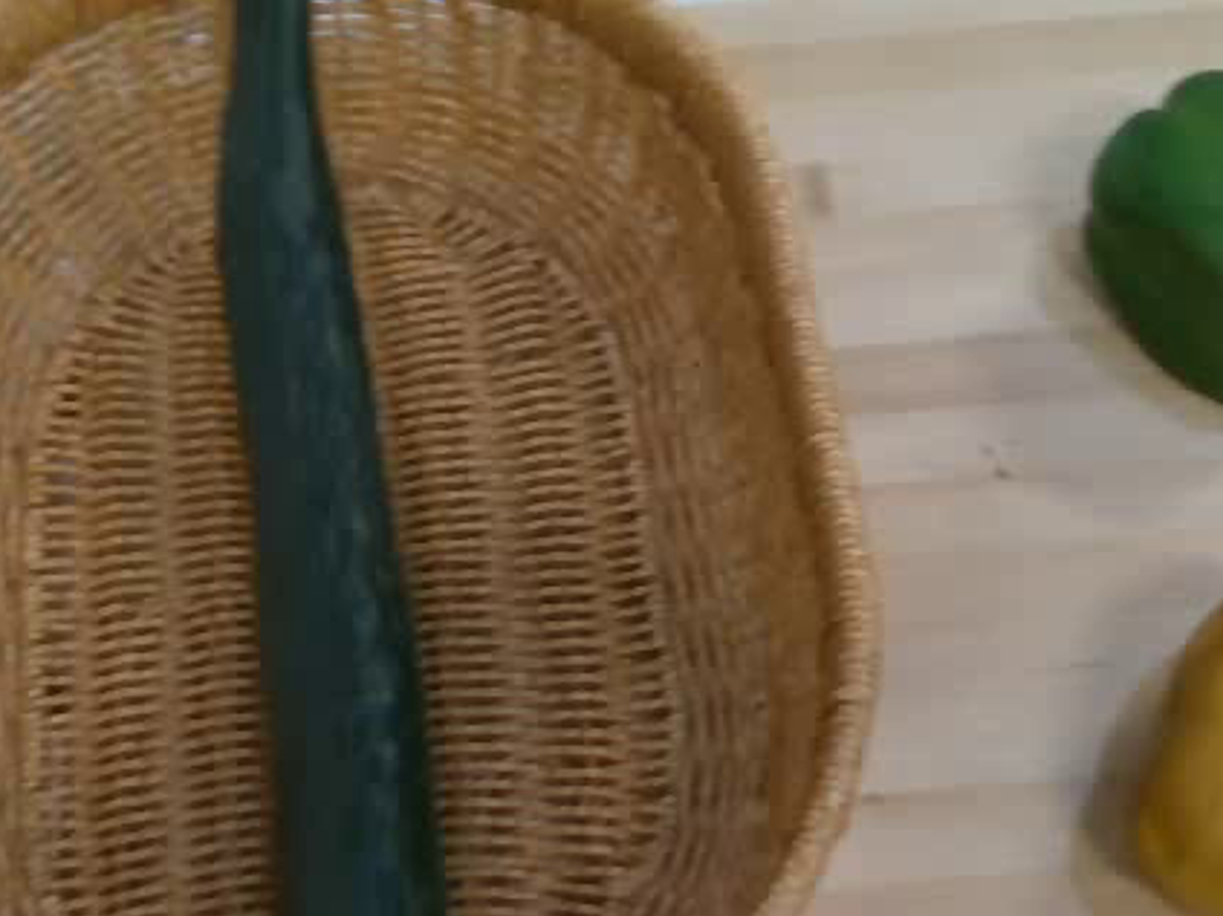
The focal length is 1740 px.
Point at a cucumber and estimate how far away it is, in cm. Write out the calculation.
Location: (339, 654)
Endpoints: (254, 581), (398, 569)
Apparent size = sqrt((398 - 254)^2 + (581 - 569)^2) = 144 px
True size ≈ 3.6 cm
Distance from the camera = focal length * true size / apparent size = 1740 * 3.6 / 144 = 43.5 cm
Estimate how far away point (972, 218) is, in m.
0.543
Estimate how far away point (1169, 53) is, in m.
0.569
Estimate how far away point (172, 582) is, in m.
0.482
